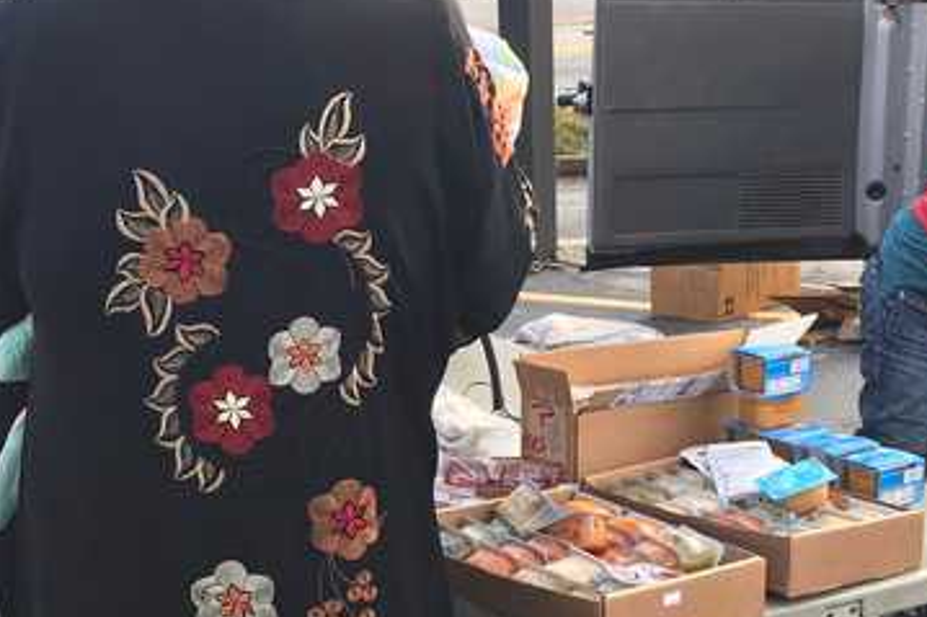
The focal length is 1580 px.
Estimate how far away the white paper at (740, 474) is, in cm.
208.6
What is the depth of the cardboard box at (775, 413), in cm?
222.3
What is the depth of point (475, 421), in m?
2.570
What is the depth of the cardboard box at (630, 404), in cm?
220.5
